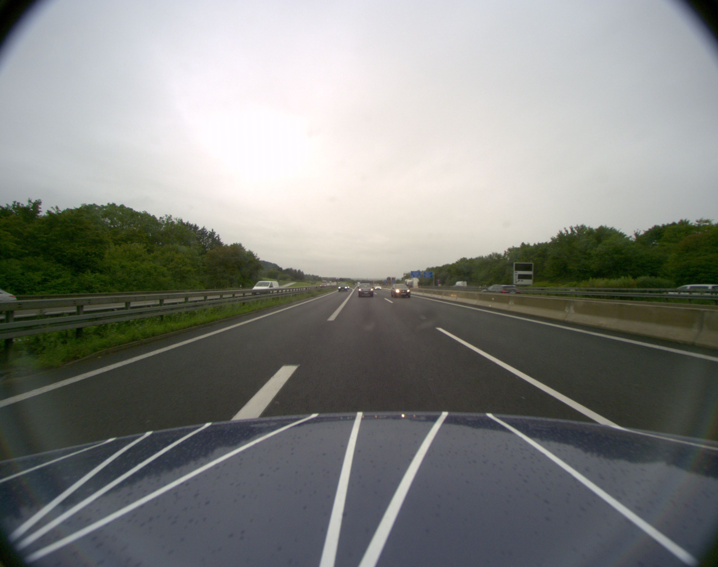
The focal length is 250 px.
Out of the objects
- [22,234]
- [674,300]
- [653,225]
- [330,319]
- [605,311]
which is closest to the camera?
[605,311]

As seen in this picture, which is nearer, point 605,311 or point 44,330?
point 44,330

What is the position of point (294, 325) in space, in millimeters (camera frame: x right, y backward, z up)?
(-2758, -10611, -1638)

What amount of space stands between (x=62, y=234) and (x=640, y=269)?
7328cm

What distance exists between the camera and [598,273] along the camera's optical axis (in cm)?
5125

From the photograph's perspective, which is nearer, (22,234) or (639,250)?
(22,234)

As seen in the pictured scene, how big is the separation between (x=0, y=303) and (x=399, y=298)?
25.5 meters

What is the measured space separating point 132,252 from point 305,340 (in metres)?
34.4

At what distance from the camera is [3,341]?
4.90 m

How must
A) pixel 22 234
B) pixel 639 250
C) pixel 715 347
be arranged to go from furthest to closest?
1. pixel 639 250
2. pixel 22 234
3. pixel 715 347

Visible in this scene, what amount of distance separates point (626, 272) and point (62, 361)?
206ft

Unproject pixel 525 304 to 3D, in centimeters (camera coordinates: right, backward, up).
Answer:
(761, -1158, -82)

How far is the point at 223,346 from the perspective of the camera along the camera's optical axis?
7135 mm

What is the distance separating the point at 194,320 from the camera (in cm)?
1026

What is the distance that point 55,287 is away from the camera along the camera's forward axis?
20.0 meters

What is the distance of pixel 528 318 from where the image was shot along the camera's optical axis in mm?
10864

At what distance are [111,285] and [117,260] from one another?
187 inches

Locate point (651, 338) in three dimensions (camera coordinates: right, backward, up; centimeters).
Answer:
(742, -643, -132)

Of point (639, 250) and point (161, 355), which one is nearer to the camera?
point (161, 355)

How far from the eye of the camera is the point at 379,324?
10110 mm

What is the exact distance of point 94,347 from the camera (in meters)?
6.20

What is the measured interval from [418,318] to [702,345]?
782cm

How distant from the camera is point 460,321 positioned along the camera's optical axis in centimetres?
1053
